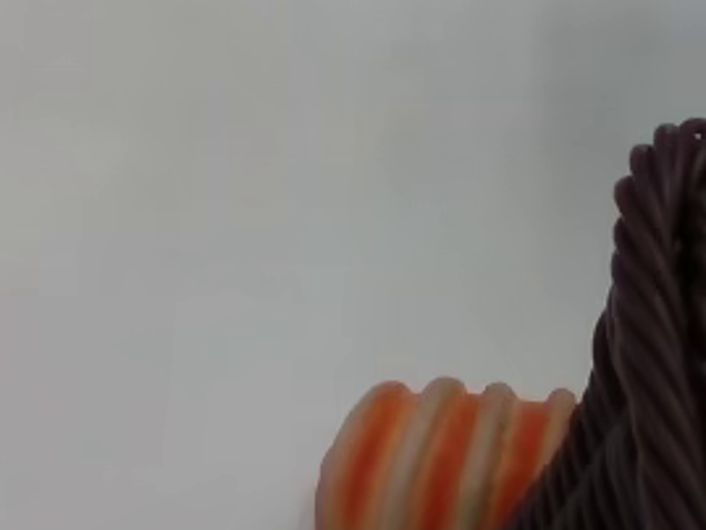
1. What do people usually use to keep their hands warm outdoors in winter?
Gloves or mittens
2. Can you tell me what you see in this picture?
A rounded, ridged object with orange and cream stripes sits at the bottom against a plain pale grey surface, with a dark ribbed gripper finger at the right edge.
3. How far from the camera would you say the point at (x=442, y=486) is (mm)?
352 millimetres or so.
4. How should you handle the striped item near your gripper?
Close on it gently and evenly, since it could be soft or easily dented.
